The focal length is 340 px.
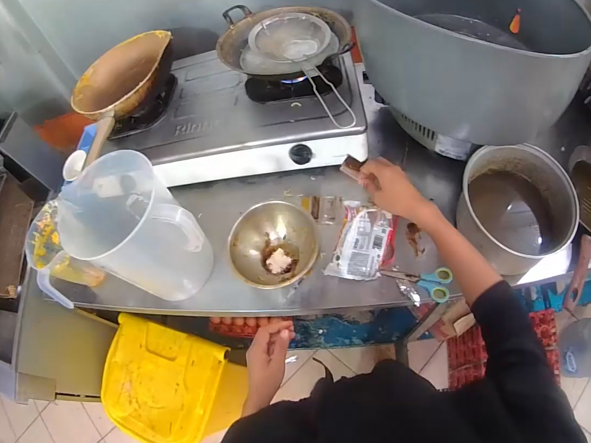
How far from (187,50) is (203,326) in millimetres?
975

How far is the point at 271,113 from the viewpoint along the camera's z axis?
0.666 metres

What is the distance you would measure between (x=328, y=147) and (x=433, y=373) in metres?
1.014

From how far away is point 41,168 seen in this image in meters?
0.781

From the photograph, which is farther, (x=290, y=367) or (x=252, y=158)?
(x=290, y=367)

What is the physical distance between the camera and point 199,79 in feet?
2.489

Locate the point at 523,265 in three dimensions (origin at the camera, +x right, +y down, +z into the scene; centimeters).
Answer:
(42.3, 8.5, 51.2)

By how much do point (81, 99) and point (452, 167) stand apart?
36.38 inches

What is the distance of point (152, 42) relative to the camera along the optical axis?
2.347 feet

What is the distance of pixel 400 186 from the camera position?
0.453 meters

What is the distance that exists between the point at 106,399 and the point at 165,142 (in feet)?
2.796

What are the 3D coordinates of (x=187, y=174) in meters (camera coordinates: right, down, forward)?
(-0.240, -0.103, 0.712)

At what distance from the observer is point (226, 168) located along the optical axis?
69.3 cm

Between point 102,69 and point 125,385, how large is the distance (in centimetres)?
94.9

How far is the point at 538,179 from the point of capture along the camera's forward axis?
0.517 metres

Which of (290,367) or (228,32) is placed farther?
(290,367)

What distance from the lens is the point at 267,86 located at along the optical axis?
0.682 meters

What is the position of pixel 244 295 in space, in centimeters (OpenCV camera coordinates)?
(-10.7, 15.8, 69.4)

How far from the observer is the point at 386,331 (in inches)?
44.96

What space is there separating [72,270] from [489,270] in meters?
0.759
